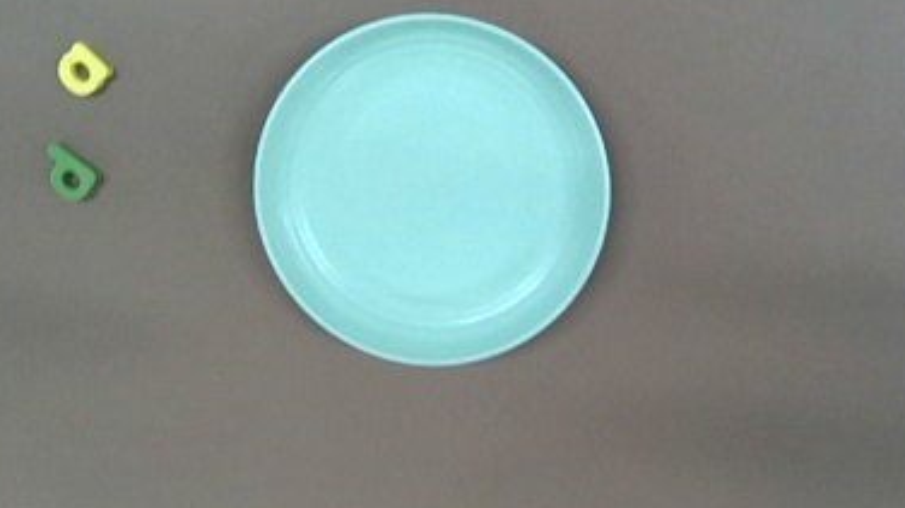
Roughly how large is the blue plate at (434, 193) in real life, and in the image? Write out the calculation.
Real span ~ 19.9 cm
Opposite edges: (256, 190), (610, 190)
Apparent span = 610 - 256 = 354 px
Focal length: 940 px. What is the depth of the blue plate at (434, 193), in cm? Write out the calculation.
Depth = focal length * real span / apparent span = 940 * 19.9 / 354 = 52.8 cm
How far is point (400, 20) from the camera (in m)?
0.497
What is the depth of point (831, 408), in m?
0.579
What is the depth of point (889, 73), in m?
0.521
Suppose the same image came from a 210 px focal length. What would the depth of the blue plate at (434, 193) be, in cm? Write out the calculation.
Depth = focal length * real span / apparent span = 210 * 19.9 / 354 = 11.8 cm
